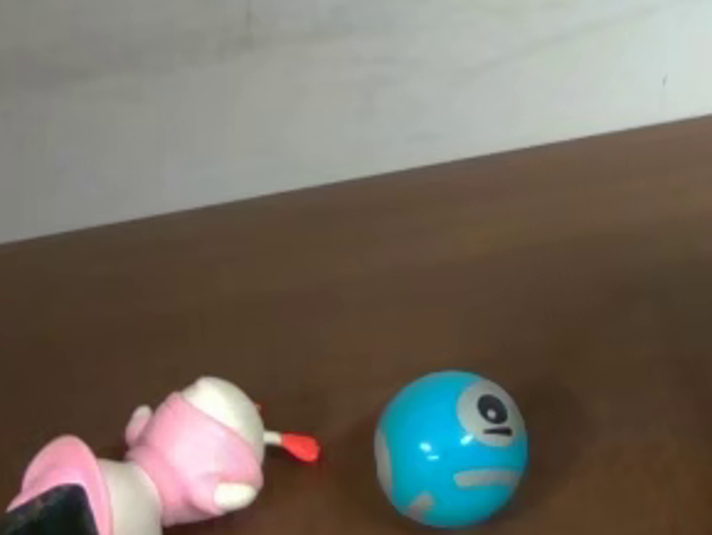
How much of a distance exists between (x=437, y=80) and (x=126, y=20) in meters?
0.226

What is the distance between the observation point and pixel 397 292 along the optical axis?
1.588 feet

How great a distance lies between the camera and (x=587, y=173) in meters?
0.551

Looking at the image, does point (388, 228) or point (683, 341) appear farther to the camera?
point (388, 228)

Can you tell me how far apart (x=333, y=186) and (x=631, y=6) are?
26.6 centimetres

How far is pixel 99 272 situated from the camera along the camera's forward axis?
61.5 cm

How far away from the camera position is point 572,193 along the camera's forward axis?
0.531 metres

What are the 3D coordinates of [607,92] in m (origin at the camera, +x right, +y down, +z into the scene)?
(0.192, -0.134, 0.587)

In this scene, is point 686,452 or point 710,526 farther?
point 686,452

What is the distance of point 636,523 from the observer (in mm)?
293

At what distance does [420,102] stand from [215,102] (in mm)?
154

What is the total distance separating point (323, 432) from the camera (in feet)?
1.284

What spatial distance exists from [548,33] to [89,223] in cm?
39.6

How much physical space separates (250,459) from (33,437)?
0.161 m

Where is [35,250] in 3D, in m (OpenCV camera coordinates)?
(-0.246, -0.014, 0.677)

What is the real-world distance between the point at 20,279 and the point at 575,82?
1.432ft

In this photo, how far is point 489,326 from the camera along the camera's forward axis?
42.9 centimetres

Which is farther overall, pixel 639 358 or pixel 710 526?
pixel 639 358

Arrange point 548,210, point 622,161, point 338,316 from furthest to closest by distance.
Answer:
1. point 622,161
2. point 548,210
3. point 338,316

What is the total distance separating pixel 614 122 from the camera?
23.52 inches

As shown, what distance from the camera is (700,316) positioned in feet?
1.261

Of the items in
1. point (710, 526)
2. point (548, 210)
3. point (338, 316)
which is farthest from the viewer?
point (548, 210)

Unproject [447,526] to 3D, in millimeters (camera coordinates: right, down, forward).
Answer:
(35, 96, 300)
